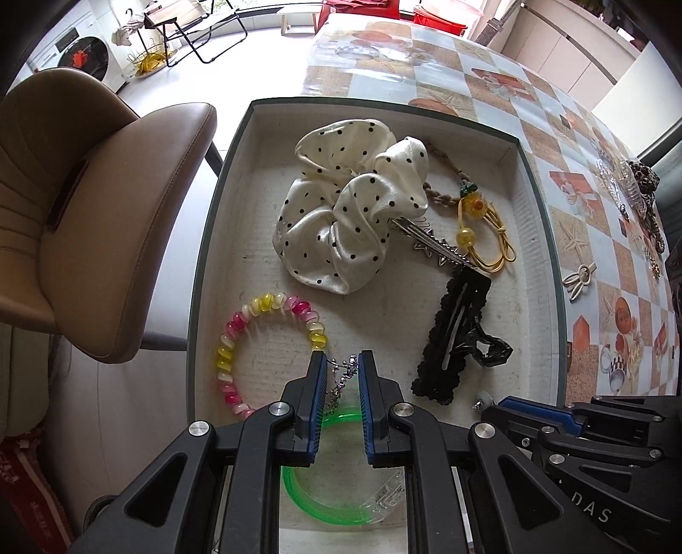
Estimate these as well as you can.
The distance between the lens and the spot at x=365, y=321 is 5.6 inches.
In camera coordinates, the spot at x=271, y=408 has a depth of 3.1 inches.
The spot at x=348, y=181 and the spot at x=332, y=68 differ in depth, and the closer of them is the spot at x=348, y=181.
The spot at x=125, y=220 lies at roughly 11.0 inches from the camera.
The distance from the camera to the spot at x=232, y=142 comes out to 5.3 inches.
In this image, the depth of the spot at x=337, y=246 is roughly 5.0 inches.
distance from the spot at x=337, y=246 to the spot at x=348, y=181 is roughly 1.4 inches
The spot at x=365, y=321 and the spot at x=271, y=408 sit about 3.0 inches from each other.
